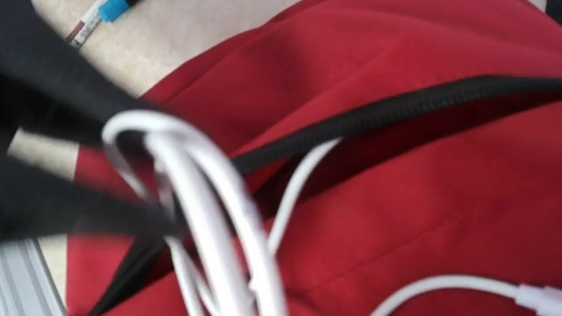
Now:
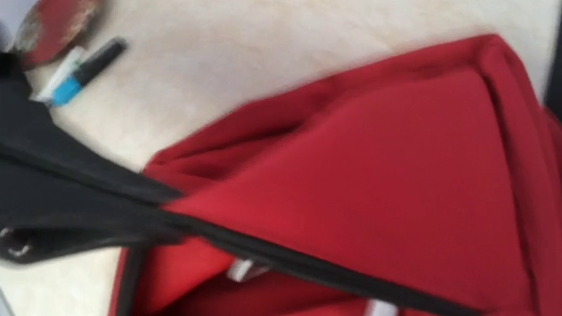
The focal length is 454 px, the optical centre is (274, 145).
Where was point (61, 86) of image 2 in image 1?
[107, 4]
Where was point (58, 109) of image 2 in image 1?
[103, 27]
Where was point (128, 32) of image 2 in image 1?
out of view
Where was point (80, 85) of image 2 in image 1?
[128, 3]
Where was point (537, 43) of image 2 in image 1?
out of view
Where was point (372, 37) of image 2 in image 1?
out of view
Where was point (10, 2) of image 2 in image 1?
out of view
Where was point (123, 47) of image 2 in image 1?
out of view
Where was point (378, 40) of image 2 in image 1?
out of view
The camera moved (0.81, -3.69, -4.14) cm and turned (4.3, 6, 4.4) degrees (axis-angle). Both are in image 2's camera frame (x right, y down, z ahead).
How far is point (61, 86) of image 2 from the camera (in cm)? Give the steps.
Match in image 1: (107, 4)
Lens distortion: too large to triangulate
Depth by eye ≈ 50.2 cm
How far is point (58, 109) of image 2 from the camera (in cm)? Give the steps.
Match in image 1: (103, 27)
Lens distortion: too large to triangulate
Depth by eye ≈ 51.3 cm
